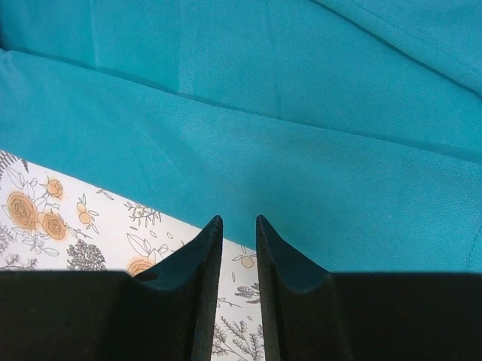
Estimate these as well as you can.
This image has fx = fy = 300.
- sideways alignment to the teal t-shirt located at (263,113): Right by 0.6 in
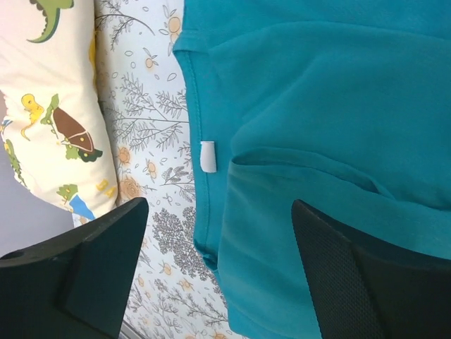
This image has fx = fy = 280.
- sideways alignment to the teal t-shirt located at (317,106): Right by 2.3 in
